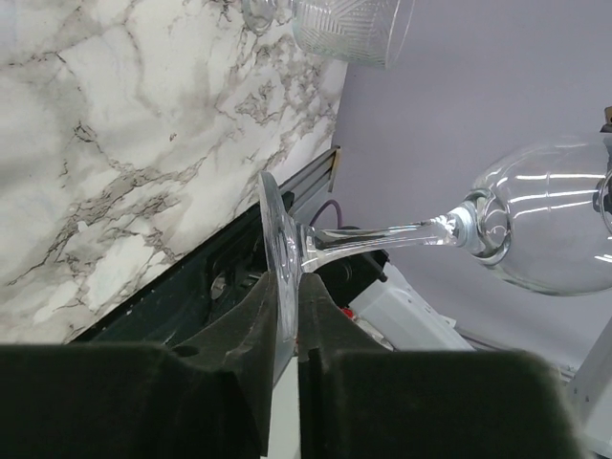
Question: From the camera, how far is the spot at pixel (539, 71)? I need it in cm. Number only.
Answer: 52.9

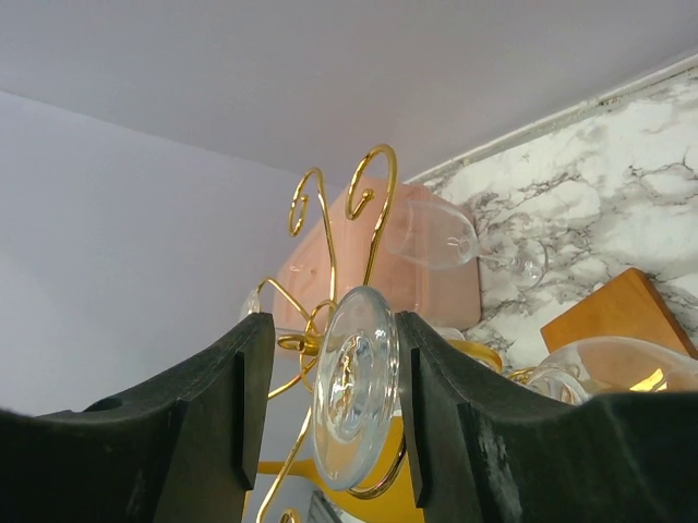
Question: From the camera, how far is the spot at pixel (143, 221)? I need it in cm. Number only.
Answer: 90.8

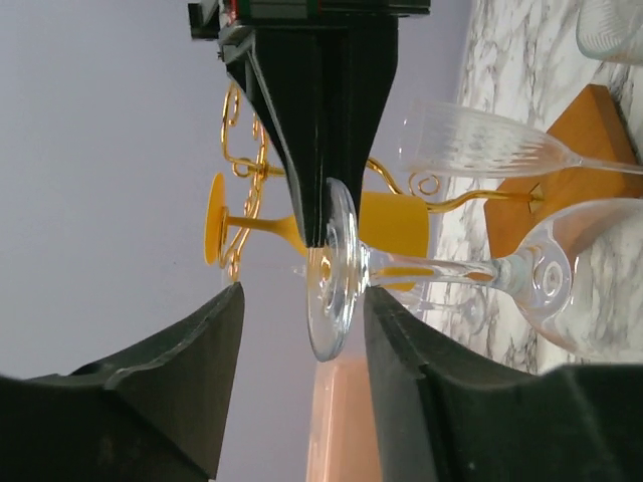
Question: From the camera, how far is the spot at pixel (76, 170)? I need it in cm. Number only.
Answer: 70.4

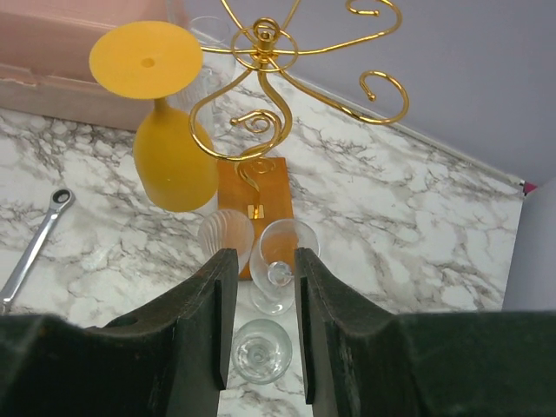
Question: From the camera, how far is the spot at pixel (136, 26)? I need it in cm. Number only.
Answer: 24.6

